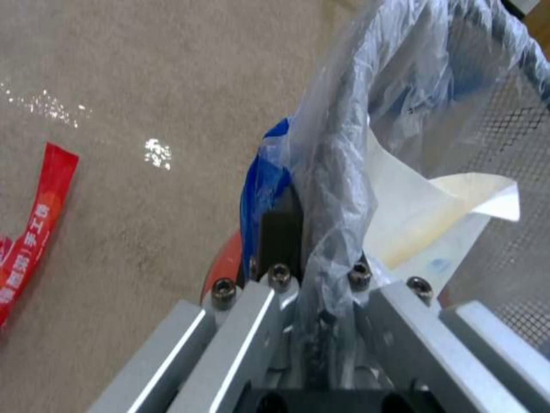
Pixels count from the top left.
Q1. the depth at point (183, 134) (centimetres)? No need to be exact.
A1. I'd estimate 52 centimetres.

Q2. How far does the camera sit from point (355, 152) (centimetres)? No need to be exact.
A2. Around 10 centimetres.

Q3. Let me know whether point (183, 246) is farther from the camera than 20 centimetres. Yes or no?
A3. yes

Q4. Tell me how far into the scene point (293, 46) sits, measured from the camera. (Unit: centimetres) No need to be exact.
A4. Its depth is about 72 centimetres.

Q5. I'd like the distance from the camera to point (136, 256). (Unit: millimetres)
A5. 420 millimetres, roughly.

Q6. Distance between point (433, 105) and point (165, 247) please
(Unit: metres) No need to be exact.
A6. I'd say 0.39 metres.

